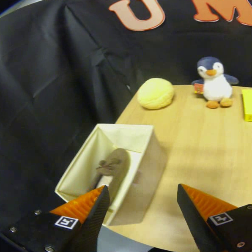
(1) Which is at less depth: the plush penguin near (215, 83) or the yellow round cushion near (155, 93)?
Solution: the plush penguin
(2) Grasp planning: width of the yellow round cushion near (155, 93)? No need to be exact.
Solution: about 17 centimeters
